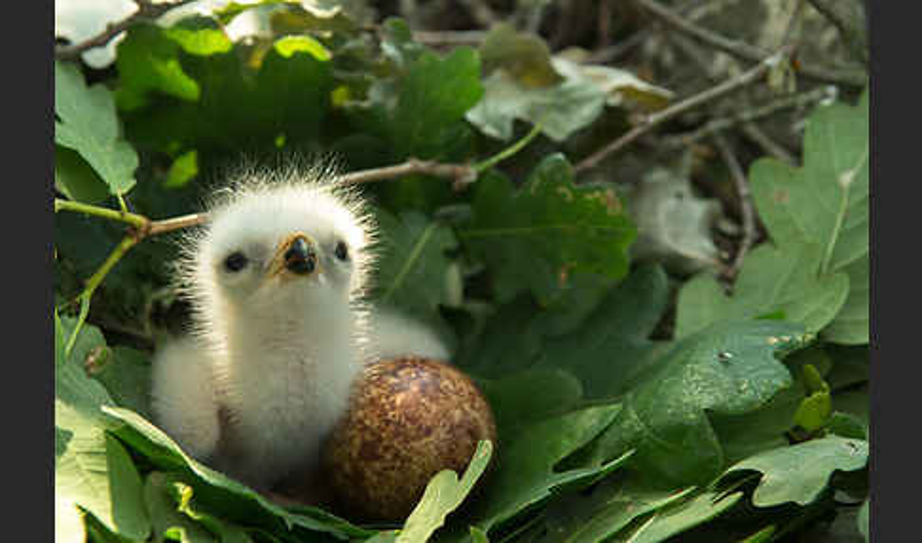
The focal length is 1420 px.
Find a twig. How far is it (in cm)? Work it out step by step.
Pixel: (196, 219)
Opposite edges: (86, 283), (537, 131)
Apparent size = √((537 - 86)² + (283 - 131)²) = 476 px
Physical size ≈ 14.2 cm
Distance from the camera = focal length × physical size / apparent size = 1420 × 14.2 / 476 = 42.4 cm
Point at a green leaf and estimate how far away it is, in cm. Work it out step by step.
Pixel: (826, 204)
Opposite edges: (816, 109), (843, 342)
Apparent size = √((843 - 816)² + (342 - 109)²) = 235 px
Physical size ≈ 8.0 cm
Distance from the camera = focal length × physical size / apparent size = 1420 × 8.0 / 235 = 48.3 cm
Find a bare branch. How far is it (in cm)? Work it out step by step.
Pixel: (685, 107)
Opposite edges: (575, 166), (790, 52)
Apparent size = √((790 - 575)² + (166 - 52)²) = 243 px
Physical size ≈ 9.2 cm
Distance from the camera = focal length × physical size / apparent size = 1420 × 9.2 / 243 = 53.8 cm
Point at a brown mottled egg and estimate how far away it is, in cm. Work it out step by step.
Pixel: (403, 435)
Opposite edges: (338, 498), (465, 376)
Apparent size = √((465 - 338)² + (498 - 376)²) = 176 px
Physical size ≈ 5.3 cm
Distance from the camera = focal length × physical size / apparent size = 1420 × 5.3 / 176 = 42.8 cm
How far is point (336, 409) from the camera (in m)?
0.45
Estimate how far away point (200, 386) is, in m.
0.44
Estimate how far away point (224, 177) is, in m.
0.49
